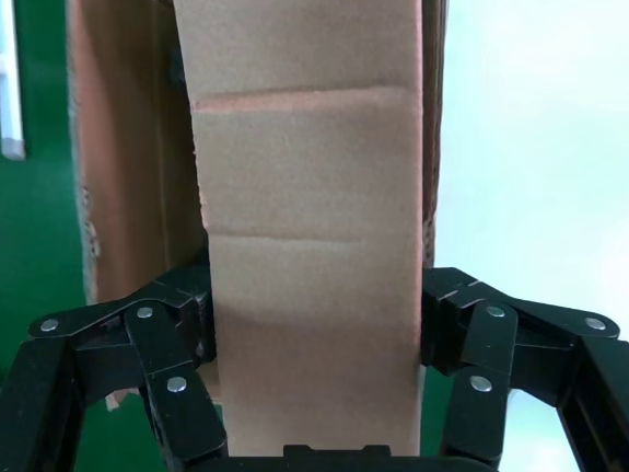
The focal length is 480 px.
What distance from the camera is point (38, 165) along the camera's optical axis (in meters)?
1.302

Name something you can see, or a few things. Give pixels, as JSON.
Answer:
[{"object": "large cardboard box", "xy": [125, 161]}, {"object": "small cardboard box", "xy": [305, 239]}]

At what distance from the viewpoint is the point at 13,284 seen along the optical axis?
1.431 m

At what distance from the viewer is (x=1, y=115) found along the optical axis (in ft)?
4.127

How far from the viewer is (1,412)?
0.084 m

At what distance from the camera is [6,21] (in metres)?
1.204

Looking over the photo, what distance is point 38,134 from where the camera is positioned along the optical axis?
50.31 inches

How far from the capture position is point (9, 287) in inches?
56.59

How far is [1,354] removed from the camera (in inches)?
59.79

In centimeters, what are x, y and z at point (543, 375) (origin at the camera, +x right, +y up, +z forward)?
(5.5, -3.4, 12.0)

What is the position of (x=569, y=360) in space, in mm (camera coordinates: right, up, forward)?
(59, -29, 116)
